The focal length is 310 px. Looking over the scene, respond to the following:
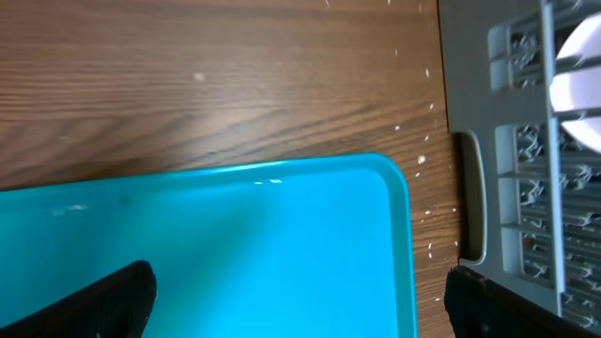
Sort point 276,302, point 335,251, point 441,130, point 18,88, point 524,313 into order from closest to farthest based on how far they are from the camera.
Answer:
point 524,313 < point 18,88 < point 276,302 < point 335,251 < point 441,130

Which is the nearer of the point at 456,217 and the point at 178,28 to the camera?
the point at 178,28

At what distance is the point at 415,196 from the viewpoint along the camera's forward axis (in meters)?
0.339

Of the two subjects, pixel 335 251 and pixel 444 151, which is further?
pixel 444 151

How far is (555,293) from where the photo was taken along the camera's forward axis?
27.8 cm

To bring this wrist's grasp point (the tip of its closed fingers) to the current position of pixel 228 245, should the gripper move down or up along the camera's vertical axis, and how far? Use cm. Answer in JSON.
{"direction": "down", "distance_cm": 3.2}

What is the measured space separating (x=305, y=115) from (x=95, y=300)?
0.240 meters

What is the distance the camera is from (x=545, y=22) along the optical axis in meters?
0.253

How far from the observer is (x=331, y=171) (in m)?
0.298

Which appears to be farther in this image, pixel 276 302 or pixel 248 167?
pixel 276 302

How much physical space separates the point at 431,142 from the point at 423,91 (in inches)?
2.25

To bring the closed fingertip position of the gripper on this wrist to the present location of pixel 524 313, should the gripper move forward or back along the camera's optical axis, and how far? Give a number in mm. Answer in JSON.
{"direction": "back", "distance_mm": 31}

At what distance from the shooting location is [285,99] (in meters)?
0.281

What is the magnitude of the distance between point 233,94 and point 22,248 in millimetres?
191

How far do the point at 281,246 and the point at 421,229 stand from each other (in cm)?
16.6

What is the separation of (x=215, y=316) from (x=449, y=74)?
0.345 metres

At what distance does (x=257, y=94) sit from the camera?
27.2 cm

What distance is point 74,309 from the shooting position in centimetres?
6.3

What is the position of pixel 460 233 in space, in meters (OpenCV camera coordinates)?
(0.192, 0.076, 0.366)

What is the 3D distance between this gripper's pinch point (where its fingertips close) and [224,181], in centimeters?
17.9

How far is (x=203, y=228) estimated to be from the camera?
25.7cm

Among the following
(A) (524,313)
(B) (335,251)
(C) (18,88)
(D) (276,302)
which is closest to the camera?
(A) (524,313)

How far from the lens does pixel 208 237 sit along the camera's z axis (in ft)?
0.850

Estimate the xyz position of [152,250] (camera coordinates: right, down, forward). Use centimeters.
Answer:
(-12.0, 6.4, 24.3)

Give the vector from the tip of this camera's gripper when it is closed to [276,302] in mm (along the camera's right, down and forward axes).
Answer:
(-22, 89, 187)

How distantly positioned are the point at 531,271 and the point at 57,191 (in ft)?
1.374

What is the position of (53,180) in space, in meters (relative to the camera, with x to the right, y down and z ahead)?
(-0.181, 0.008, 0.220)
